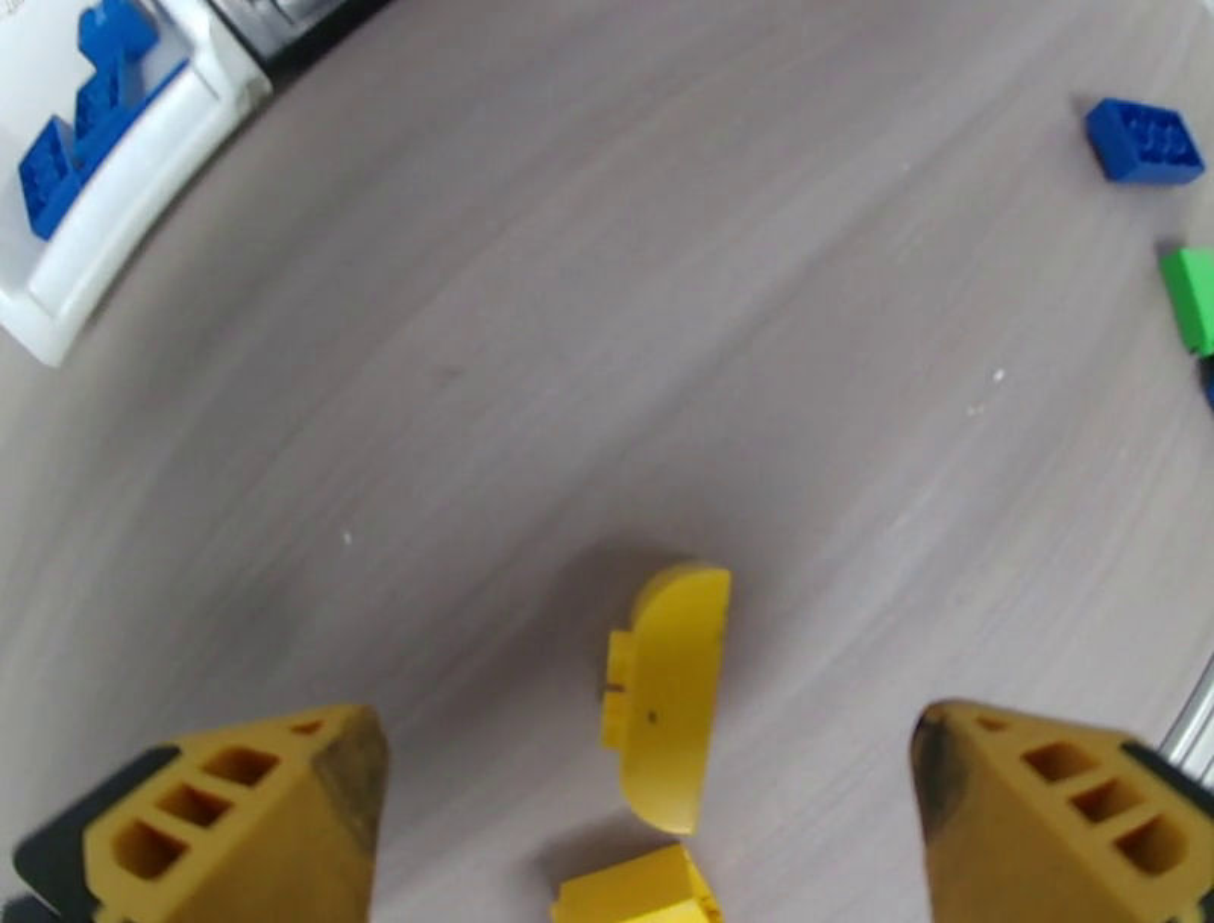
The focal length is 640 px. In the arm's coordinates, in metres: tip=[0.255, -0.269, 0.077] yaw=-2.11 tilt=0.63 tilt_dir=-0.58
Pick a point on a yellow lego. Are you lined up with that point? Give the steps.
Yellow lego: pixel (663, 665)
Where the gripper would land if lowered vertically: (641, 695)
Offset right in the image ≈ 0.005 m
Offset up in the image ≈ 0.008 m
Image right, in the arm's axes = (cos(yaw), sin(yaw)) = (cos(-2.11), sin(-2.11)) = (-0.513, -0.858)
Image up, in the arm's axes = (-sin(yaw), cos(yaw)) = (0.858, -0.513)
Move = offset right × image right + offset up × image up = 0.005 × (-0.513, -0.858) + 0.008 × (0.858, -0.513) = (0.004, -0.008) m
Goal = tip + move = (0.255, -0.269) + (0.004, -0.008) = (0.259, -0.277) m
Length of the move = √(0.004² + (-0.008)²) = 0.009 m
Lined up (within 0.02 m)? 0.009 < 0.02, so yes
